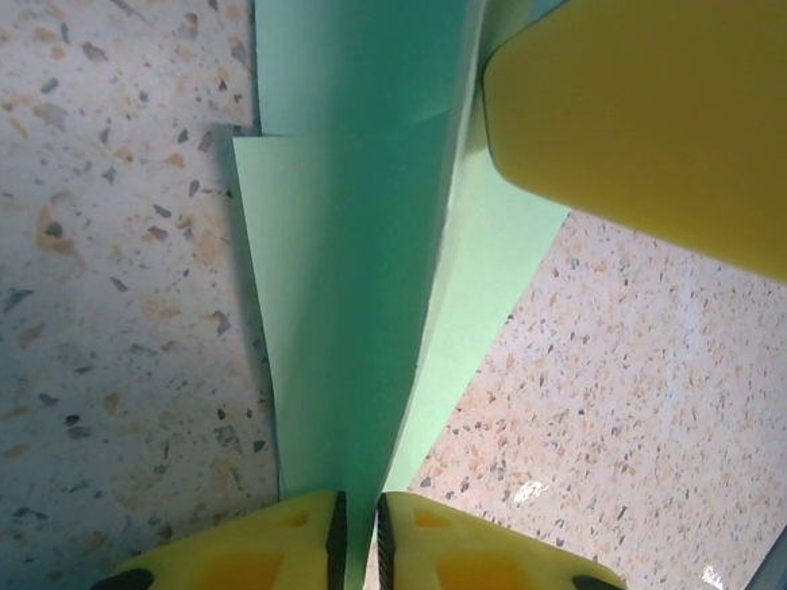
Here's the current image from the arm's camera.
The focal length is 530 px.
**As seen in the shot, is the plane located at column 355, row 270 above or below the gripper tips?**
above

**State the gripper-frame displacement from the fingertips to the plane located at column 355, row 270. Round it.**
left 0 cm / up 4 cm / forward 1 cm

